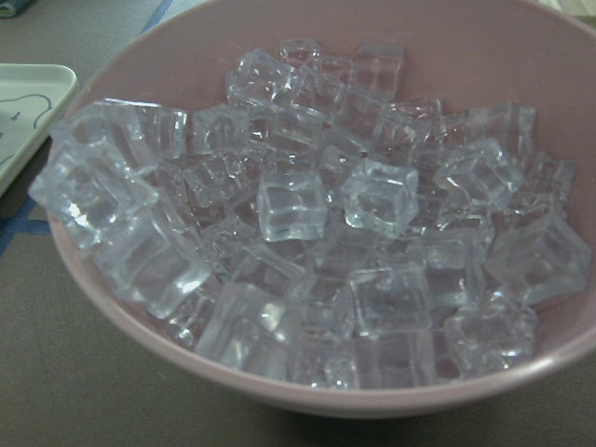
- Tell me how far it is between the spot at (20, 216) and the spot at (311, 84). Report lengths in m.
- 0.190m
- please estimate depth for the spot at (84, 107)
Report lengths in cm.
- 15.8cm
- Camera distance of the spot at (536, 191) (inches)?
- 6.8in
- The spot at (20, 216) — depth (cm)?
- 25.7cm
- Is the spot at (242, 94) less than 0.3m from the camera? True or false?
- true
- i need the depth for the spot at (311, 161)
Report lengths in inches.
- 7.7in
